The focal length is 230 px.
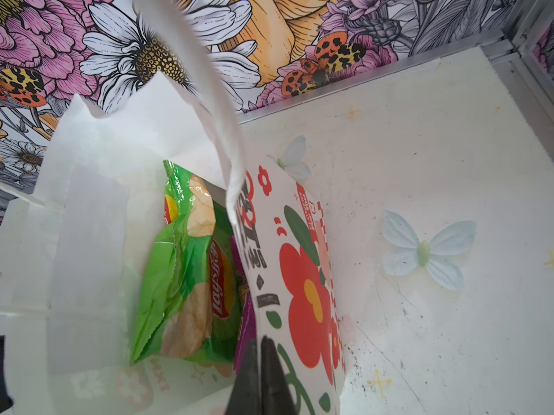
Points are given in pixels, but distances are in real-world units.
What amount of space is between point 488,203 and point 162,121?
380mm

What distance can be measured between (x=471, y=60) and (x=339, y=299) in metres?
0.403

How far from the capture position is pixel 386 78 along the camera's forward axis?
42.6 centimetres

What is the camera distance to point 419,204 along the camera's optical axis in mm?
333

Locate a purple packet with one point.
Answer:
(244, 323)

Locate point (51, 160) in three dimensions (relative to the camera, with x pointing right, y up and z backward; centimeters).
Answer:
(-14.4, 2.8, -13.9)

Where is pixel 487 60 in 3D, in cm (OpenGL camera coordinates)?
(31.6, 20.7, -39.1)

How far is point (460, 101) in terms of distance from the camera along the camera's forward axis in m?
0.376

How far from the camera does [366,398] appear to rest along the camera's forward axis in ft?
0.870

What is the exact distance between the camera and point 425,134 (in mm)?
370

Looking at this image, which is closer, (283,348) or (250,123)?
(283,348)

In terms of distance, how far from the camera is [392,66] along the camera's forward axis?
44.7 cm

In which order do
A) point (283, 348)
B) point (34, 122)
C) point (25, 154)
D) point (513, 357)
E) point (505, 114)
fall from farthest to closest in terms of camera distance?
point (25, 154) > point (34, 122) > point (505, 114) > point (513, 357) > point (283, 348)

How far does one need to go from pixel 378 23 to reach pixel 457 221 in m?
0.307

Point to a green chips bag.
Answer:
(186, 273)

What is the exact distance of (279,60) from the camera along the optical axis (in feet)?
1.375

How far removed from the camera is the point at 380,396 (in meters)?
0.264

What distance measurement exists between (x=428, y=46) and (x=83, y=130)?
0.536 metres

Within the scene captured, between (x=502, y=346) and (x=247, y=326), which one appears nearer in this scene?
(x=247, y=326)
